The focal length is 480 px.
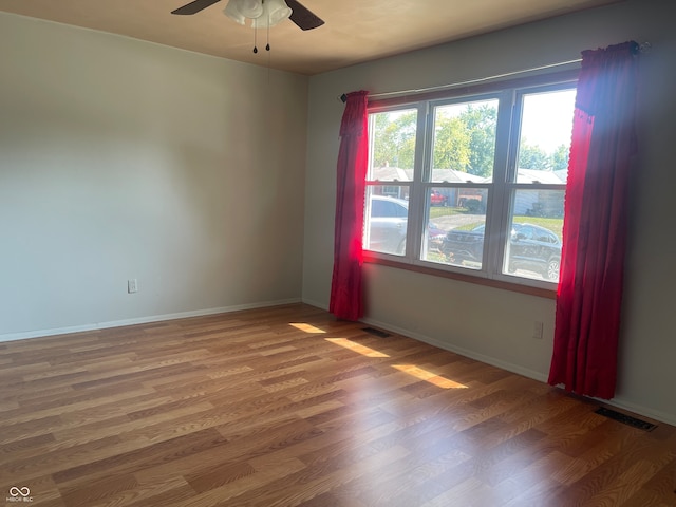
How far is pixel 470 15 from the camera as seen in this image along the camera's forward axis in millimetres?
3242

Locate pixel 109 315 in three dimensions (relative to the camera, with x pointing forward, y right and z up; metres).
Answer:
(4.29, -2.06, -0.56)

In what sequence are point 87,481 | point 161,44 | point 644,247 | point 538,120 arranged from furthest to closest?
point 161,44
point 538,120
point 644,247
point 87,481

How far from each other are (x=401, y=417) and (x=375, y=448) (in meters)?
0.39

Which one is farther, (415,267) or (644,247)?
(415,267)

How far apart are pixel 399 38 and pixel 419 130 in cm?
78

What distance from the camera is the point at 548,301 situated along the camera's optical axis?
11.0 feet

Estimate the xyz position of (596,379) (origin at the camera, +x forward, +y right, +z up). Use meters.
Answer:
(3.04, 1.65, -0.81)

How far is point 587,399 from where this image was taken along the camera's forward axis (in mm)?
3143

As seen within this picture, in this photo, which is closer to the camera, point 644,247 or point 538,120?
point 644,247

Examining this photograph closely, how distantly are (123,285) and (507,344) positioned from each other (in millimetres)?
3350

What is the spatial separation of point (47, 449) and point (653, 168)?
144 inches

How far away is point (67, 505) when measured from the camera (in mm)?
1915

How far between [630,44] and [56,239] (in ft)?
14.3

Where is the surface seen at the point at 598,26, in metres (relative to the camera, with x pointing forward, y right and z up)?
(3.05, 1.67, 1.45)

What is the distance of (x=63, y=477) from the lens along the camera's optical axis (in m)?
2.09

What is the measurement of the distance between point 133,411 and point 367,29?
3078 mm

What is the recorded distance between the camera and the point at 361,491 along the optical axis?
6.87 feet

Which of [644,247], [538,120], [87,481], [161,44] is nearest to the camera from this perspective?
[87,481]

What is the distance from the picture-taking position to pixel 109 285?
4250 mm

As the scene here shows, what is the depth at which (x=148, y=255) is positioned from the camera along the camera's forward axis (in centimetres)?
444

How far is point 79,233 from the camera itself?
4039 mm

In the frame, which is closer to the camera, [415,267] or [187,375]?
[187,375]
